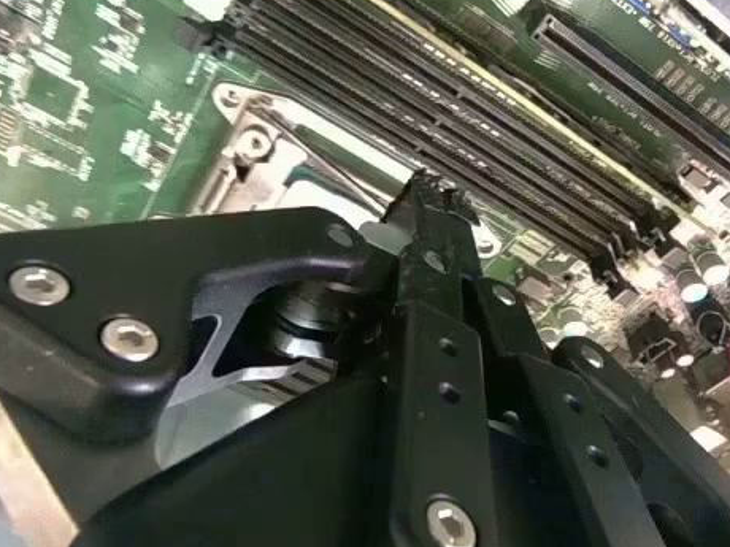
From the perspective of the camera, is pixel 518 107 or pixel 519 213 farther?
pixel 519 213

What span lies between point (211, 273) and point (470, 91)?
0.11 m

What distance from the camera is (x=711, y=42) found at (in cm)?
9.6

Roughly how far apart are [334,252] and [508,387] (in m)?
0.04

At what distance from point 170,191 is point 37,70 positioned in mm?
51

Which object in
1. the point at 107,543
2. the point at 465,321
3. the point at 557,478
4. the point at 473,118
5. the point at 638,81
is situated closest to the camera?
the point at 107,543

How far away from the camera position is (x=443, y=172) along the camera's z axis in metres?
0.19

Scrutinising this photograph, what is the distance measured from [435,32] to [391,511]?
0.440 feet

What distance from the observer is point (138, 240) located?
0.09 meters

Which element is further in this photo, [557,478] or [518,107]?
[518,107]

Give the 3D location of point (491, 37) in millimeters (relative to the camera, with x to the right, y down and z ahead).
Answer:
(34, -63, 165)

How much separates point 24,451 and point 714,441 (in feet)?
0.74

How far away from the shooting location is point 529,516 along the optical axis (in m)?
0.08

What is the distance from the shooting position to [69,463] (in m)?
0.07

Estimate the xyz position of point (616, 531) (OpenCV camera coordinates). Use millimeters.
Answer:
(28, 29, 71)

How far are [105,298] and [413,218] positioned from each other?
0.08 m

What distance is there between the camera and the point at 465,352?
0.09m

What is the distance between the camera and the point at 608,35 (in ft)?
0.53

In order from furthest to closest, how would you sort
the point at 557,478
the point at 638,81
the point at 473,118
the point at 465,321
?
the point at 473,118 > the point at 638,81 > the point at 465,321 > the point at 557,478

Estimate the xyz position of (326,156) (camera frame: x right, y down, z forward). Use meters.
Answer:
(-0.012, -0.035, 0.189)

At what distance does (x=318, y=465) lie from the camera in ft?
0.24

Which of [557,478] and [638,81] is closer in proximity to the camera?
[557,478]

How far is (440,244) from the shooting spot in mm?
128
